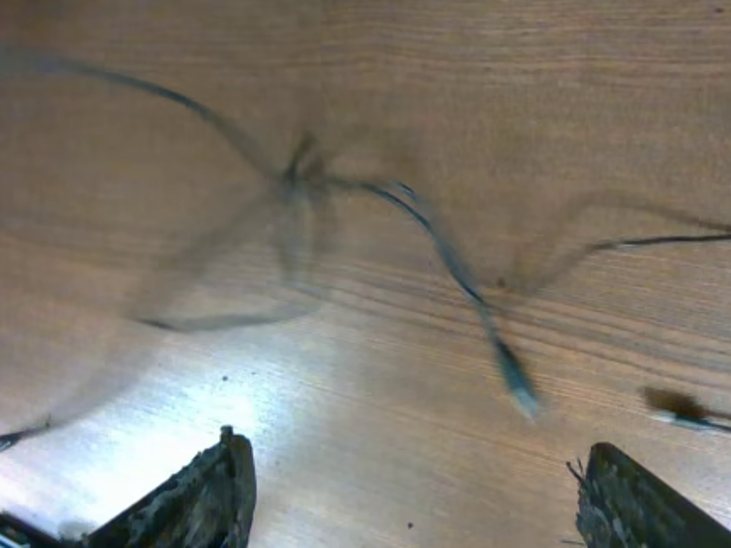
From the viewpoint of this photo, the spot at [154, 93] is 50.6 cm away.
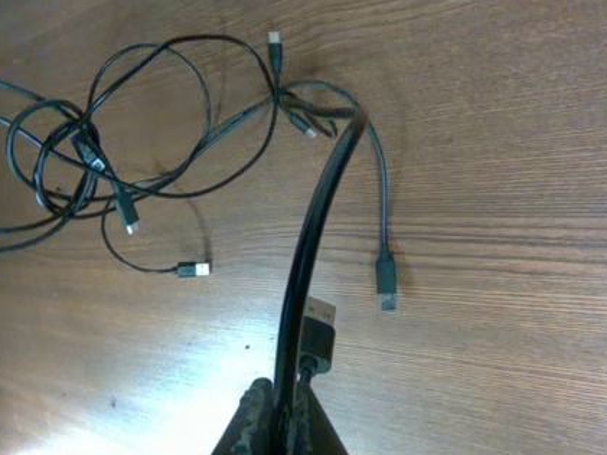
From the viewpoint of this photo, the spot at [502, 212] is 30.3 cm away.
